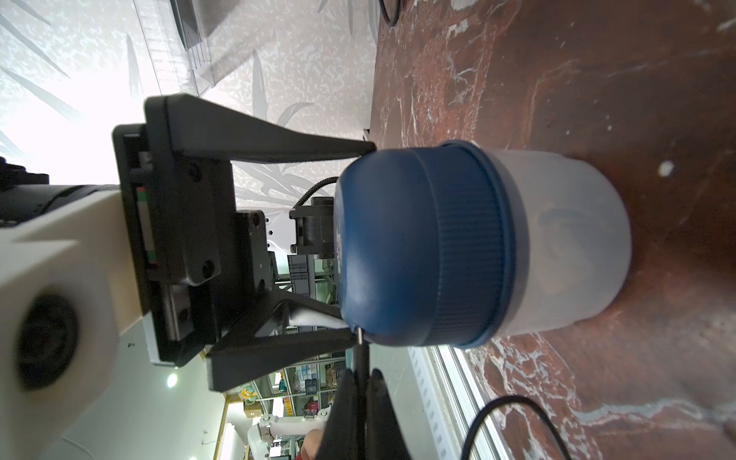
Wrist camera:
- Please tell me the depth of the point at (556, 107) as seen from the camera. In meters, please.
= 0.134
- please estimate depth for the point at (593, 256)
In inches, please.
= 3.9
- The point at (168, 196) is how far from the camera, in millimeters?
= 100
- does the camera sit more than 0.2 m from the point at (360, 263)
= nope
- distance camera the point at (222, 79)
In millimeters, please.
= 557
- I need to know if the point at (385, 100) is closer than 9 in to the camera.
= nope
